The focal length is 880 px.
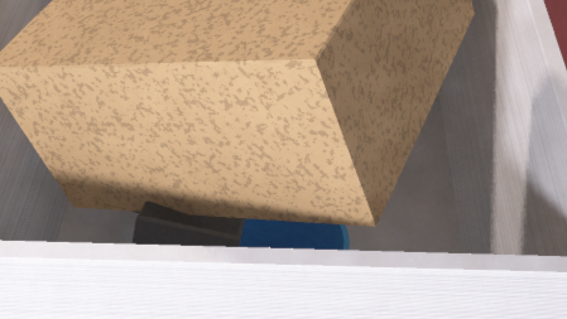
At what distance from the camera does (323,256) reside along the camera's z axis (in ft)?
1.057

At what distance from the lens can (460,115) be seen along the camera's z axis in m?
0.652

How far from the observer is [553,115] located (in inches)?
15.91

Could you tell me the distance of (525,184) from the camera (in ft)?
1.475

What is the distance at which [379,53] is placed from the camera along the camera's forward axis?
0.357m

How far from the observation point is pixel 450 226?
2.096 ft

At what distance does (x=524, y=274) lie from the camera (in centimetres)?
31.8

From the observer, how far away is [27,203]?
21.98 inches
